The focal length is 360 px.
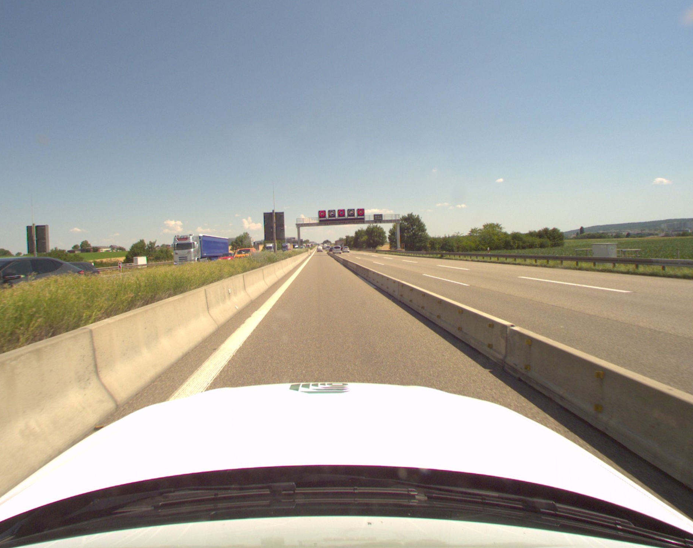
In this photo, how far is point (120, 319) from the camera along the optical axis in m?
3.80

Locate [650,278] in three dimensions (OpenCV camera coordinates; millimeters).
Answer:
(12467, 116, 16187)

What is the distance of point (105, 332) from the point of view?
3.55 m

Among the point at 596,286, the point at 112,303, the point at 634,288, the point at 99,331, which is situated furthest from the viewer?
the point at 596,286

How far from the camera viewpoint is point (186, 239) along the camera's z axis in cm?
4033

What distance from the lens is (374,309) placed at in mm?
8946

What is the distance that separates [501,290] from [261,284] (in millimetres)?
8284

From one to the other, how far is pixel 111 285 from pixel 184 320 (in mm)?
1189

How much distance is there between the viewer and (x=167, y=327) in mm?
4965

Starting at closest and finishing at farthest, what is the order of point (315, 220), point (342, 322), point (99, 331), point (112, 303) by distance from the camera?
1. point (99, 331)
2. point (112, 303)
3. point (342, 322)
4. point (315, 220)

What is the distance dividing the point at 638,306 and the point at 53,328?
454 inches

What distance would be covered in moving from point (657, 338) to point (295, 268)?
23770mm

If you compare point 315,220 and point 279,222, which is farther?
point 315,220

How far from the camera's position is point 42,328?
2996 millimetres

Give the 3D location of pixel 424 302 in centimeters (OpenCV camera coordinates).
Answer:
(167, 59, 819)

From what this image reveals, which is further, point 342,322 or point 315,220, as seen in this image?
point 315,220

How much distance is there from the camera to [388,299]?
1083 cm

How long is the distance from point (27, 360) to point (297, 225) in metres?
69.4

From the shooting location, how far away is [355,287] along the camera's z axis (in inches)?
553

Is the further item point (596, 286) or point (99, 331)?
point (596, 286)

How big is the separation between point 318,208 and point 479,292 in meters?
60.2

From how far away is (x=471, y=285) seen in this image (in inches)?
559

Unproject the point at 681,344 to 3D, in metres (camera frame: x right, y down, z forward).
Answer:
(4.97, 1.00, 5.98)
